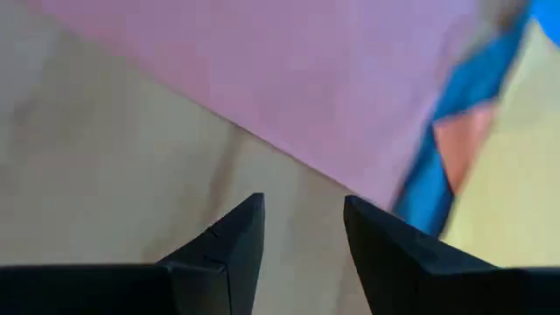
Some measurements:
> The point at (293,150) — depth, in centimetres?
15.7 cm
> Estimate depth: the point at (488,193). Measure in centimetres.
19.2 cm
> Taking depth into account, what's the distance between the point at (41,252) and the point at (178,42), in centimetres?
11.4 cm
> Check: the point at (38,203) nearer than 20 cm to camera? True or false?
true
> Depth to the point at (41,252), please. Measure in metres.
0.122 m
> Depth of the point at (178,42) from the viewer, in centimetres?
14.2 cm
